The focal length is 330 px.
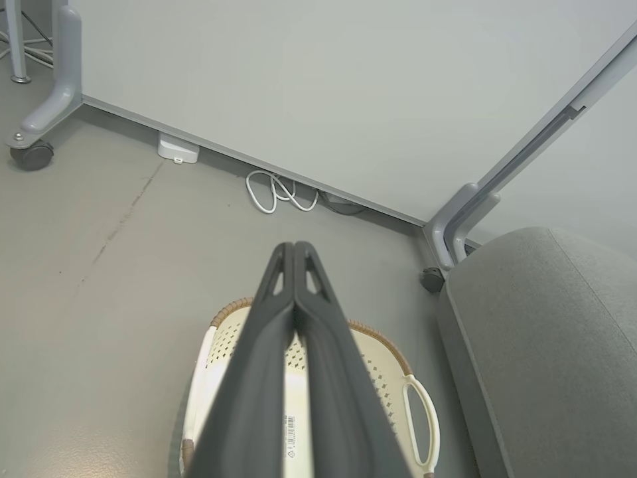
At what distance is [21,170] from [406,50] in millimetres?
771

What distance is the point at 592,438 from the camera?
1.289 feet

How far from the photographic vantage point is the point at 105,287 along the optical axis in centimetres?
50.5

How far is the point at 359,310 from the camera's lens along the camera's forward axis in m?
0.723

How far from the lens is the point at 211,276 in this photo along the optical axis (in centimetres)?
61.1

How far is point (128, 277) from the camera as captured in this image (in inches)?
20.95

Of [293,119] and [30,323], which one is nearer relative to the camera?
[30,323]

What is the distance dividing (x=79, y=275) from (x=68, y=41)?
0.461 m

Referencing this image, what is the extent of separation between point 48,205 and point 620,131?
1212 mm

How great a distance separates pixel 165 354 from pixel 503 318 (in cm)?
55.5

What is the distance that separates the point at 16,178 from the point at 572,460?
3.160 feet

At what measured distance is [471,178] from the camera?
32.95 inches

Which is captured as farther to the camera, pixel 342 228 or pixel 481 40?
pixel 342 228

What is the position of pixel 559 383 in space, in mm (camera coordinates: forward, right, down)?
(450, 328, 197)

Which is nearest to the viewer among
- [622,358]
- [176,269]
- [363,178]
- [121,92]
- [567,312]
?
[622,358]

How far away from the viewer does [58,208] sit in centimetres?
55.3

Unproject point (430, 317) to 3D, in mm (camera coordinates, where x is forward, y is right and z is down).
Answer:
(814, 275, 192)

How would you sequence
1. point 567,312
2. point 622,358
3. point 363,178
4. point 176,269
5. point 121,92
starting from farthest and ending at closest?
point 363,178, point 121,92, point 176,269, point 567,312, point 622,358

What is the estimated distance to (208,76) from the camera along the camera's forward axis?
639 mm

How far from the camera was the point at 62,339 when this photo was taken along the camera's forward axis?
0.433 m

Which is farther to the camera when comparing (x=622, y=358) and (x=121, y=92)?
(x=121, y=92)

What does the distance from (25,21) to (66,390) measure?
0.939 m

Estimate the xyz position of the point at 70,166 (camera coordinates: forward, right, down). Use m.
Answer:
(0.621, -0.505, -0.148)
